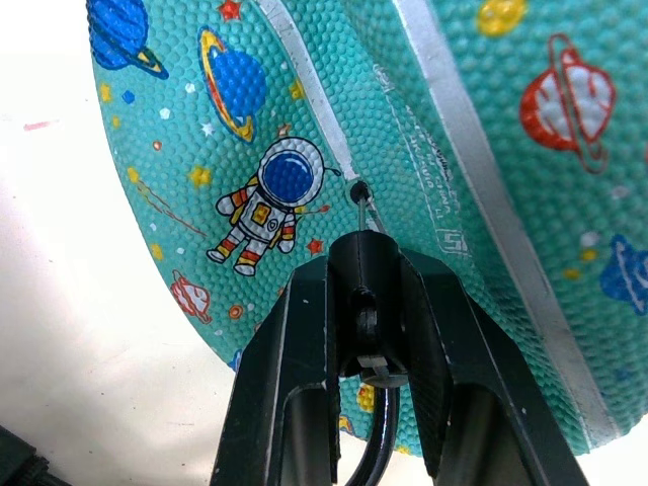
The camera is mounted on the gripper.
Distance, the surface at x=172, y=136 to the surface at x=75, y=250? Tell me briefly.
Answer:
Around 101 mm.
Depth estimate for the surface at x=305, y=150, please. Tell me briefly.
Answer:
112 mm.
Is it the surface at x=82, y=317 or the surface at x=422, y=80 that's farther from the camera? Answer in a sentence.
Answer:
The surface at x=82, y=317 is more distant.
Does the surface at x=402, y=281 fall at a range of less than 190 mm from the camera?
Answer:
Yep.
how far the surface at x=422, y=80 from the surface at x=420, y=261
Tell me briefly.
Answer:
About 38 mm, straight-line.
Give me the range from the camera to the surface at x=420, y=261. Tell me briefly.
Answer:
87 mm or so.
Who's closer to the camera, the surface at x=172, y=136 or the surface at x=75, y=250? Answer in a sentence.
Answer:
I'd say the surface at x=172, y=136.
